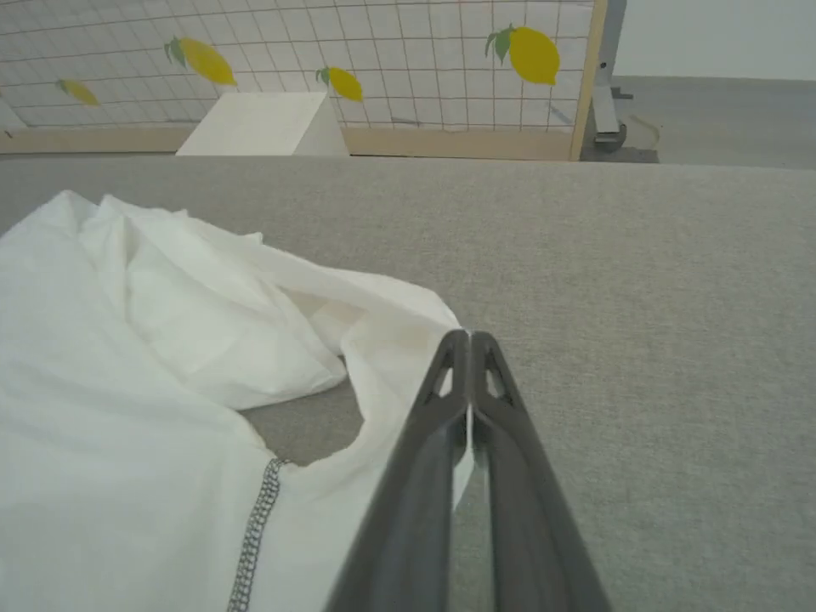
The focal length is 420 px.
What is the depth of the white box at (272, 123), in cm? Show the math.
True size ≈ 25.2 cm
Edges: (199, 123), (337, 123)
Size in pixels = 337 - 199 = 138 px
Depth = focal length · true size / size in pixels = 420 · 25.2 / 138 = 76.7 cm
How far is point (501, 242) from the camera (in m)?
0.243
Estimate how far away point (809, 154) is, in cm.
80.9
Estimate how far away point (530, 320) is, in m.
0.207
